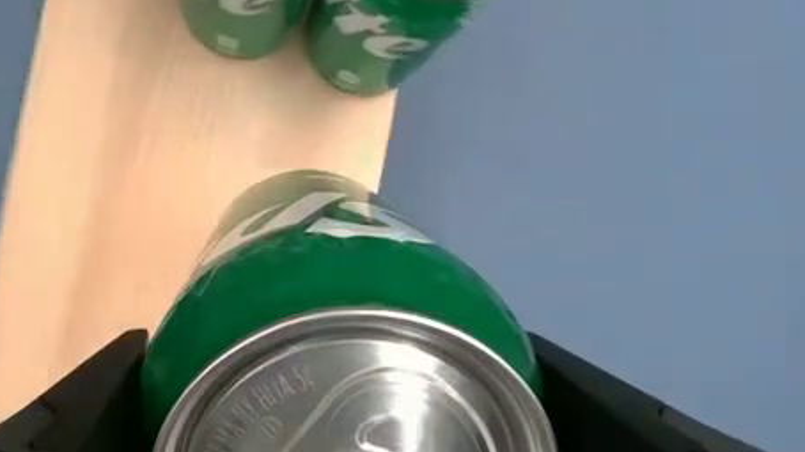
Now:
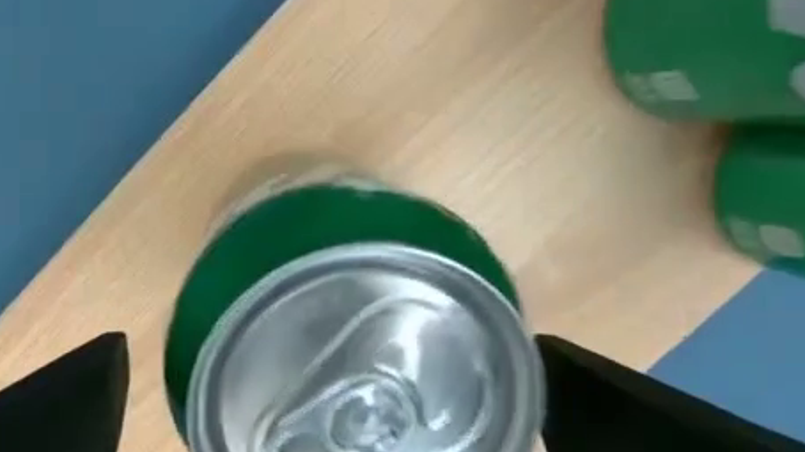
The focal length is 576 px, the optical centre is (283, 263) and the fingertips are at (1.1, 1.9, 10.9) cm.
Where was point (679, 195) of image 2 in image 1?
[312, 85]
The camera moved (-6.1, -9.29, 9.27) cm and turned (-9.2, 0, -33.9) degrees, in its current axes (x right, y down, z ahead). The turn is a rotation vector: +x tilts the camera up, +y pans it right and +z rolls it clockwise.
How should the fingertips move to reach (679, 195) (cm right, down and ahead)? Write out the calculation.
Same point in image 1: (312, 85)
Lens distortion: small
Corrected for the turn = (312, 85) rotated by (9.2, 0, 33.9) degrees = (441, 34)
Disparity in x = 441 - 679 = -238 px
Pixels from centre = 441 - 283 = 158 px
Depth = (focal length * move right - pixels from centre * move ahead) / disparity = (576 * (-6.1) - 158 * 9.27) / (-238) = (-3513.6 - 1464.66) / (-238) = -4978.26 / (-238) = 20.9 cm
Right of the camera = (x - centre x) * depth / focal length = (679 - 283) * 20.9 / 576 = 14.4 cm
Down from the camera = (y - centre y) * depth / focal length = (195 - 263) * 20.9 / 576 = -2.5 cm
From the fingertips = (right, down, depth) - fingertips = (14.4, -2.5, 20.9) - (1.1, 1.9, 10.9) = (13.3, -4.4, 10.0) cm
Between the fingers? no
